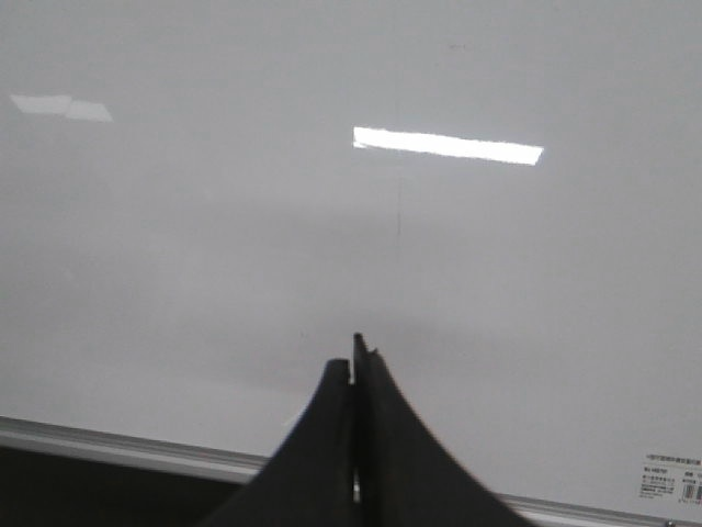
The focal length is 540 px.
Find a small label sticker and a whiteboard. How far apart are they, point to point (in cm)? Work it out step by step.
Small label sticker: at (671, 483), depth ≈ 33.1 cm
Whiteboard: at (221, 243), depth ≈ 32.5 cm
Gap across the image ≈ 31.0 cm
Depth gap = 33.1 - 32.5 = 0.6 cm
Straight-line distance = √(gap across the image² + depth gap²) = √(31.0² + 0.6²) = 31.0 cm
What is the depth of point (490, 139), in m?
0.304
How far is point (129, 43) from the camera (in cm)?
31.4
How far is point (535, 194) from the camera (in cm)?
30.7
